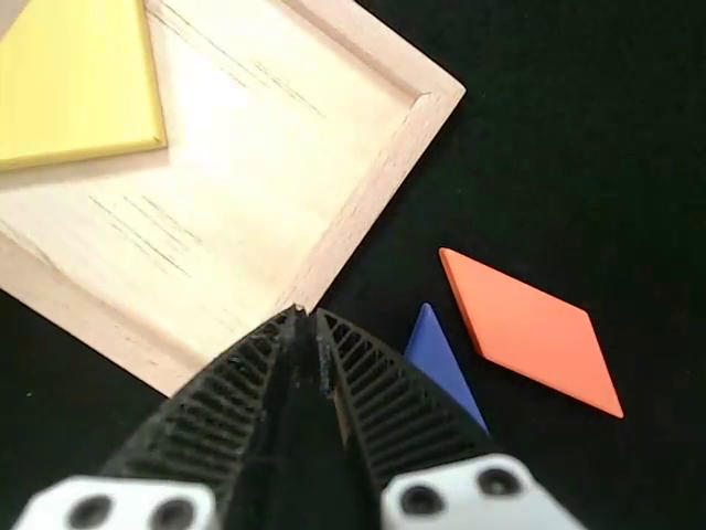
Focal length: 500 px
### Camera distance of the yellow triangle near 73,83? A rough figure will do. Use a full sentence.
The estimated depth of the yellow triangle near 73,83 from the camera is 139mm.

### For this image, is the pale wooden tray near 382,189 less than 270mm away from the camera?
Yes.

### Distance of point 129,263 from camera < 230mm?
Yes.

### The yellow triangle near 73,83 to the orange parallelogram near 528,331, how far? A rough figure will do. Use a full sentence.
The actual distance between the yellow triangle near 73,83 and the orange parallelogram near 528,331 is close to 149mm.

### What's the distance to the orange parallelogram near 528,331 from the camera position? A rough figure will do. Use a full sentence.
The orange parallelogram near 528,331 sits 151mm from the camera.

